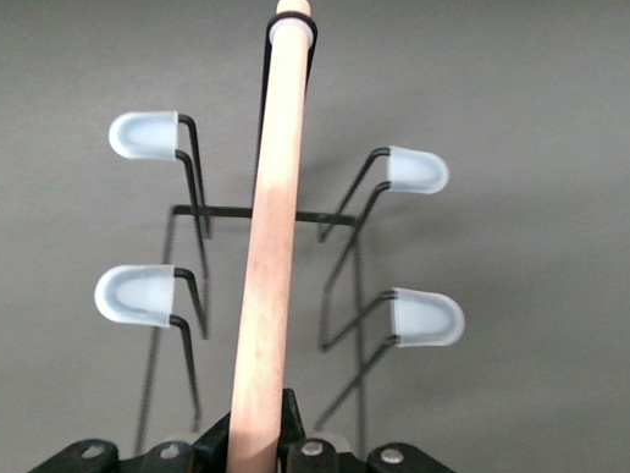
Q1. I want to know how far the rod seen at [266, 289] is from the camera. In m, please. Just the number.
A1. 0.135

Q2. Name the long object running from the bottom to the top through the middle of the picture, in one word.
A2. Rod

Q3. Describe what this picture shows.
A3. A pale wooden rod stands in front of a black wire rack with whitish rounded caps, against a plain grey surface, with black gripper parts at the bottom edge.

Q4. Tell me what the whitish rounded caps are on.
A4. The ends of black wire arms

